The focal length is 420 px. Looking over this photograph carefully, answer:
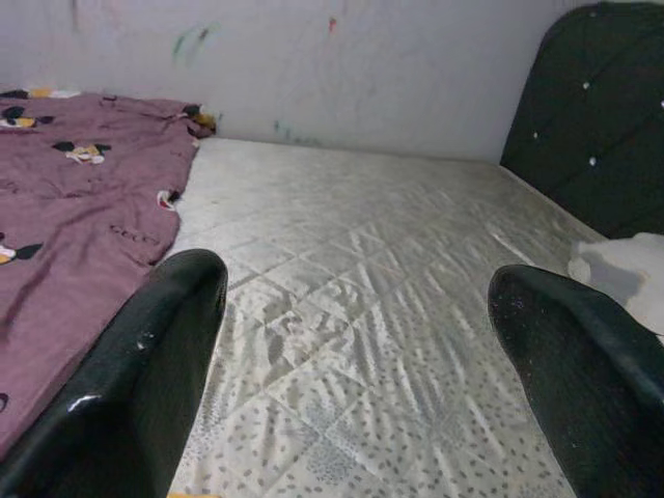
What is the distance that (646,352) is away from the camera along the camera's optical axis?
0.062 m

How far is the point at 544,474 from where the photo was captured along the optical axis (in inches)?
19.43

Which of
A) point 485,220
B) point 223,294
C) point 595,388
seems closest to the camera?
point 595,388

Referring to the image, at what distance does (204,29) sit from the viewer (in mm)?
1246

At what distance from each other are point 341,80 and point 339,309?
3.084 feet

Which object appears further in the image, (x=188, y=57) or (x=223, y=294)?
(x=188, y=57)

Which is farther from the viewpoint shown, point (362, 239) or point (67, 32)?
point (67, 32)

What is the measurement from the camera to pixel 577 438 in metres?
0.071

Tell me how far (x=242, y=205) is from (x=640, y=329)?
958 mm

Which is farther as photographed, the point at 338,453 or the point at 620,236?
the point at 620,236

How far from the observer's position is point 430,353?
0.645m

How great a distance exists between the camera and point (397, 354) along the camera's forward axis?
633mm

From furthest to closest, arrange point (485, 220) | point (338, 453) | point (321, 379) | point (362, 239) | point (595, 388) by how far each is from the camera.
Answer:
1. point (485, 220)
2. point (362, 239)
3. point (321, 379)
4. point (338, 453)
5. point (595, 388)

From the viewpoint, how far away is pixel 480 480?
0.474 metres

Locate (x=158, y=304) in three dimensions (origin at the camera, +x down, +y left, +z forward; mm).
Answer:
(9, 30, 72)

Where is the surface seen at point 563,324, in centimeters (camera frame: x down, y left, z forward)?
(1.3, -4.0, 7.4)

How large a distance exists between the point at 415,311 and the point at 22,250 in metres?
0.661

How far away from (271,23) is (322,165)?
45.2 cm

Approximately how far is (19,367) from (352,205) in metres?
0.757

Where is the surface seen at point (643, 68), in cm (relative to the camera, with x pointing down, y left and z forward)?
(-45.2, -76.1, 104.3)

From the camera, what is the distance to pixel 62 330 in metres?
0.540

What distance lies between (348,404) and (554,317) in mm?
498

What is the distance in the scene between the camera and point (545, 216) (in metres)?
1.218
